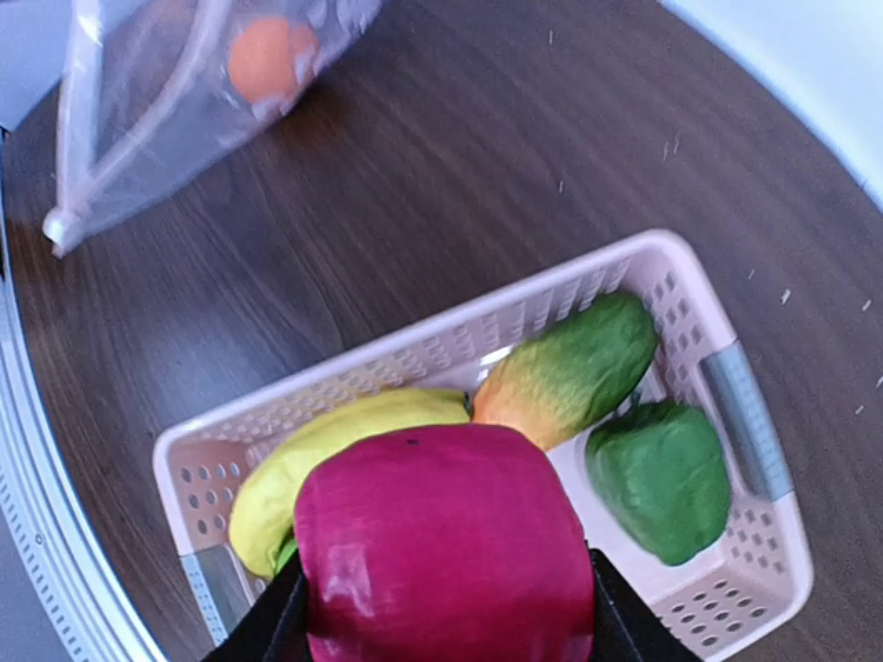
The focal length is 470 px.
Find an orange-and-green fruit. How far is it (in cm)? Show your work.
Position in the image: (566, 378)
Opposite edges: (542, 336), (596, 422)
Span in the image = √((596 − 542)² + (422 − 336)²) = 102 px
Real span ≈ 5.2 cm
Depth = focal length × real span ÷ span in the image = 470 × 5.2 ÷ 102 = 24.0 cm
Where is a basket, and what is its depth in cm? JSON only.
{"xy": [747, 585], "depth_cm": 19.9}
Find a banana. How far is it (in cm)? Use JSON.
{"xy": [262, 513], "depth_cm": 20.9}
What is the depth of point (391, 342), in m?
0.209
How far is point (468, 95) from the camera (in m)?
0.333
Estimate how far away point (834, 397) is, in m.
0.254
